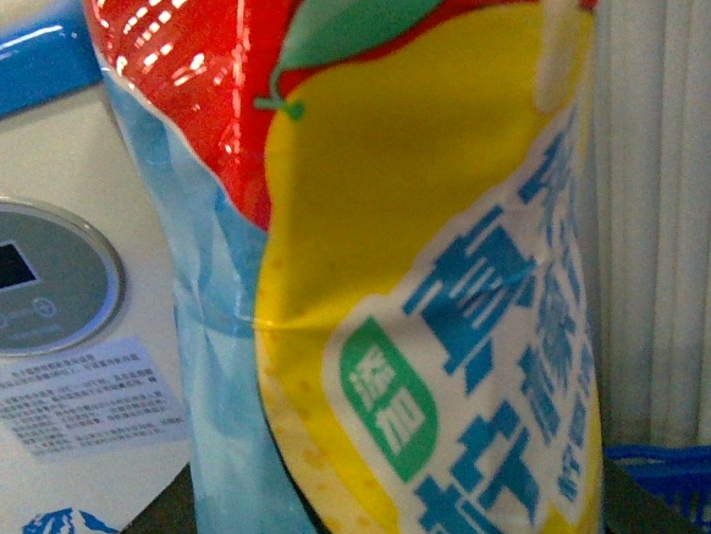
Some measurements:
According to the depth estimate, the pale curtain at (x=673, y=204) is 46.4 centimetres from the camera.
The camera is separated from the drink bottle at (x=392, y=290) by 6.2 centimetres.
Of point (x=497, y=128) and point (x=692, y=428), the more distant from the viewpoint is point (x=692, y=428).
